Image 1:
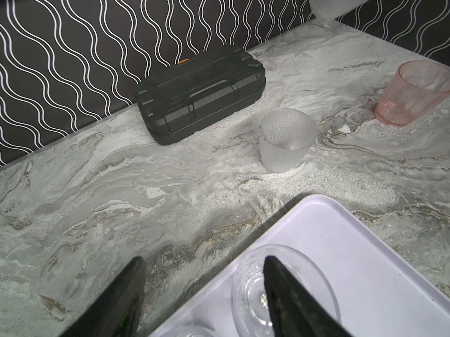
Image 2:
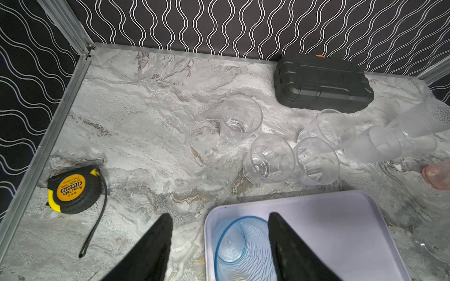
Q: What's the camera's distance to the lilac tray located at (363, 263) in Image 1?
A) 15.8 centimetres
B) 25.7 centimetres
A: B)
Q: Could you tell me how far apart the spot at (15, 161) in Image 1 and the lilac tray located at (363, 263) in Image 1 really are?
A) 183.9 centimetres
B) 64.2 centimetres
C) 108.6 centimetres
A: B)
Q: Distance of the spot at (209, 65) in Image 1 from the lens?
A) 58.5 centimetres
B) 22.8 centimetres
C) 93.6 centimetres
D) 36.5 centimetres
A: D)
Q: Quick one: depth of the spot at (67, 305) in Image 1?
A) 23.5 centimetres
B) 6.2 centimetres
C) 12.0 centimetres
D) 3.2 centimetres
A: A)
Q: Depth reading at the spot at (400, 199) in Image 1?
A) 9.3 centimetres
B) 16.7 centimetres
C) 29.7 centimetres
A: C)
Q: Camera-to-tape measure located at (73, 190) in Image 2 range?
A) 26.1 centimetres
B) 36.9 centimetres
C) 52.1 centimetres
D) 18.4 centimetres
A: A)
